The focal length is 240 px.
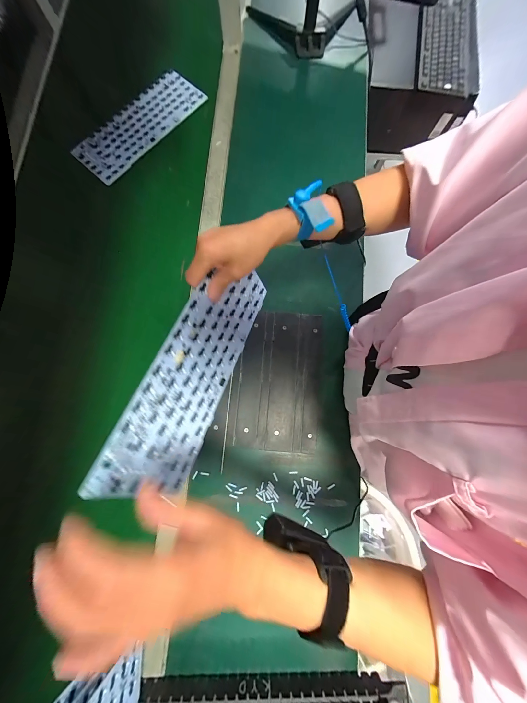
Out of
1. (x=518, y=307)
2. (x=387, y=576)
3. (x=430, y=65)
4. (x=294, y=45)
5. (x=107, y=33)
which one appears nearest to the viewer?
(x=518, y=307)

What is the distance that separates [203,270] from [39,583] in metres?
0.255

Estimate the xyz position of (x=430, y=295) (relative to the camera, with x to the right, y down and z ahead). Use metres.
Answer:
(0.137, -0.046, 0.199)

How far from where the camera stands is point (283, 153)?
774 millimetres

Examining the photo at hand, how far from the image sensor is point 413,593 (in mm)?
208

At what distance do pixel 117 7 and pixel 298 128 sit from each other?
667mm

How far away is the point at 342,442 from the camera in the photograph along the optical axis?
0.438 m

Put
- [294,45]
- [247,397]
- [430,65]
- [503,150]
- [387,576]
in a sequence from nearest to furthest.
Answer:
1. [503,150]
2. [387,576]
3. [247,397]
4. [294,45]
5. [430,65]

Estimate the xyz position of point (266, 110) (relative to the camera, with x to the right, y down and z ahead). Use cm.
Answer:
(0.7, -65.5, 66.0)

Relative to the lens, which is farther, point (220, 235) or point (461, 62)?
point (461, 62)

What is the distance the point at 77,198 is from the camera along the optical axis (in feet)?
1.758

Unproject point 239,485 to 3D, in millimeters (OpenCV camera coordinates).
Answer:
(-41, 234, 422)

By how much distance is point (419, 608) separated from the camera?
202 millimetres

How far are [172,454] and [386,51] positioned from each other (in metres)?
1.254

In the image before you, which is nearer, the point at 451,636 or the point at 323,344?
the point at 451,636

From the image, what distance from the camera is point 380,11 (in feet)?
2.142

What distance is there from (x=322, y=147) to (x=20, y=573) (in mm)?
1375

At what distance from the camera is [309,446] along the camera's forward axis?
42.1cm

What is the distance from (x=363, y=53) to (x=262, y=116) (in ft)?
0.874

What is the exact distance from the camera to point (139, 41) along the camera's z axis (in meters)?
0.797

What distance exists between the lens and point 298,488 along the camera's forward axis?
421 mm

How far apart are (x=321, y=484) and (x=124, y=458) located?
330 mm
